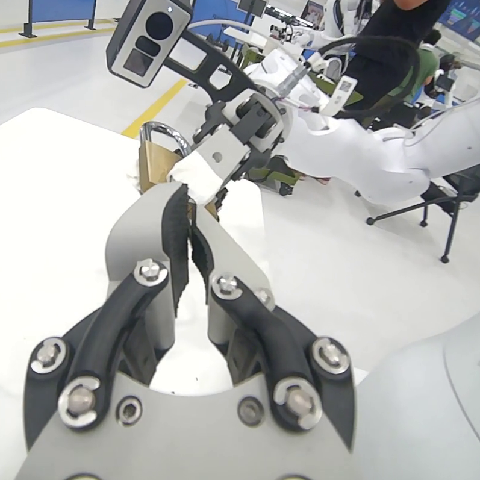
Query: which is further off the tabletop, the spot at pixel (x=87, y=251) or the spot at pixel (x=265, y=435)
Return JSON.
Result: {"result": "spot at pixel (x=265, y=435)"}
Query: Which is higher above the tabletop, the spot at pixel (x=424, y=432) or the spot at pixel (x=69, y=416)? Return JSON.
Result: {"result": "spot at pixel (x=69, y=416)"}
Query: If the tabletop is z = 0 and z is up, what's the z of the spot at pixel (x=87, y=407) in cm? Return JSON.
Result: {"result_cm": 27.4}
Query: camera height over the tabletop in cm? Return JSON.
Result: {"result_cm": 34.4}
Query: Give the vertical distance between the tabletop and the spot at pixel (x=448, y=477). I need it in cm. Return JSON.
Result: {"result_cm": 9.8}
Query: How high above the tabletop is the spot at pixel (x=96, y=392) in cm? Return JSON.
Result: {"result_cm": 27.3}
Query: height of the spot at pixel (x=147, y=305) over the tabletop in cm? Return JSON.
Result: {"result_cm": 27.2}
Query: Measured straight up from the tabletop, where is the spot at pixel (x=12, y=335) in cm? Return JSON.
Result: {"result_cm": 0.0}
